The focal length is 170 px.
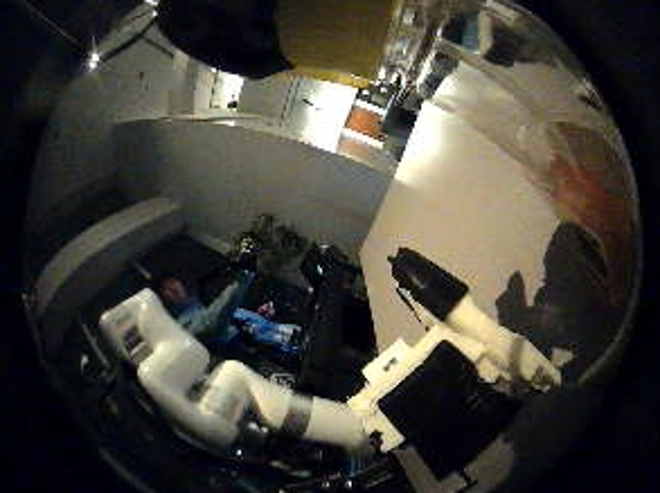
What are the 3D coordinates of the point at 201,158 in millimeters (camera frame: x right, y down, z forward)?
(-1716, -1178, 1780)

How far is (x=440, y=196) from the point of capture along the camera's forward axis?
0.976ft

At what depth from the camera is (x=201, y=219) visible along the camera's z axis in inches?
90.44

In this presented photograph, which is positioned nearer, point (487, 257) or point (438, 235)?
point (487, 257)

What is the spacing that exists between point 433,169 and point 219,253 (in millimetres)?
2933

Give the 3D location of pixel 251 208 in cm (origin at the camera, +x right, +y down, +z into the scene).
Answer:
(-101.3, -49.4, 205.6)

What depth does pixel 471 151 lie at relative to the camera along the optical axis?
0.218 m

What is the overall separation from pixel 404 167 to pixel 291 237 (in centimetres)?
175.4

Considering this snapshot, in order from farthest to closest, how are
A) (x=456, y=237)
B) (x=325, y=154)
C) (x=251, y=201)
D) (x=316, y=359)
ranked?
(x=251, y=201) → (x=325, y=154) → (x=316, y=359) → (x=456, y=237)

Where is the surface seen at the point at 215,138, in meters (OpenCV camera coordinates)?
(-1.418, -1.338, 1.628)

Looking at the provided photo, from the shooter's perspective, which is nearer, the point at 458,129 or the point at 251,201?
the point at 458,129

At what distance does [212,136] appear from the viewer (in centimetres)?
161.4

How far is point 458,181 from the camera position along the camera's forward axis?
0.248 metres

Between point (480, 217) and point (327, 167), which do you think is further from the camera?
point (327, 167)

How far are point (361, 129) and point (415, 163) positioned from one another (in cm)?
495.9

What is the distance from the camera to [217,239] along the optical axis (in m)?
2.442

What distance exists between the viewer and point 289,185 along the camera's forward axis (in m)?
1.838

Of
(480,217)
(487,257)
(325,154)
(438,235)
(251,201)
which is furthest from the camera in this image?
(251,201)

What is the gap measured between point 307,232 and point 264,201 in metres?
0.658

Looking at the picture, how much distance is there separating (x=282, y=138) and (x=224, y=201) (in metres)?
1.186

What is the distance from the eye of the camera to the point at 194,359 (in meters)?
0.224

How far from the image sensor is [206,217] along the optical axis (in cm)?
225.7

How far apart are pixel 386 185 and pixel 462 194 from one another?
1.600 meters
